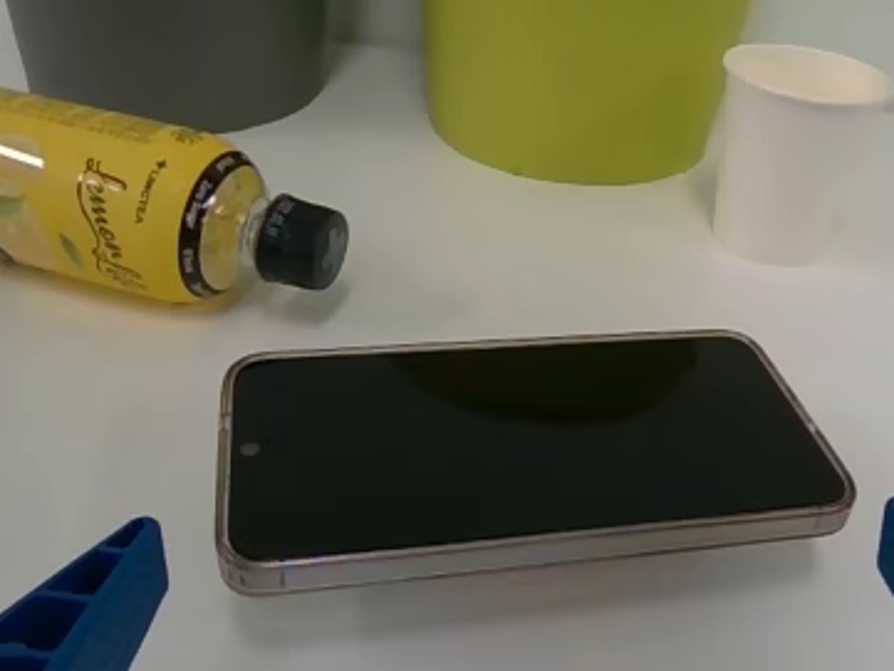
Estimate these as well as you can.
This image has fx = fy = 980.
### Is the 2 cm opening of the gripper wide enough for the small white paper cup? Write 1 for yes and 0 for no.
0

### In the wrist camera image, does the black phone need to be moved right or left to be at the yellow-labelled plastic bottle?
left

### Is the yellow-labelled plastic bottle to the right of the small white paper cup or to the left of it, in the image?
left

